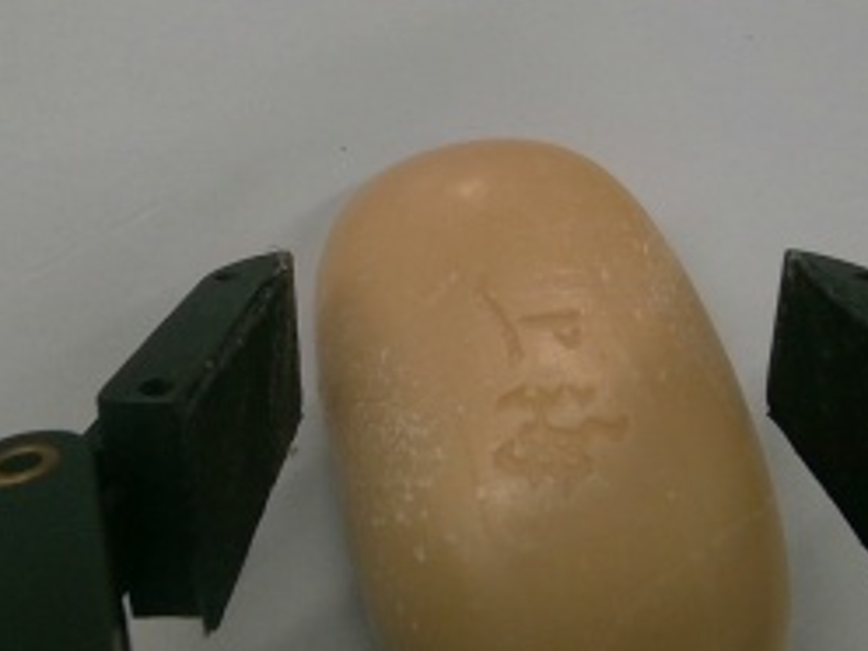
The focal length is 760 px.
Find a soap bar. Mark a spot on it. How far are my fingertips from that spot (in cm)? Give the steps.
Where the fingertips would meet: at (520, 309), depth ~ 11.4 cm
Soap bar: at (561, 512), depth ~ 9.1 cm
Ahead = object depth - fingertip depth = 9.1 - 11.4 = -2.3 cm
Right of the fingertips ~ 0.3 cm
Down from the fingertips ~ 2.3 cm
Total distance = sqrt(ahead**2 + right**2 + down**2) = sqrt((-2.3)**2 + 0.3**2 + 2.3**2) = 3.3 cm
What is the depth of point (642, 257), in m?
0.114
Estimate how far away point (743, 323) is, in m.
0.132
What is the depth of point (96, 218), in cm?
14.1
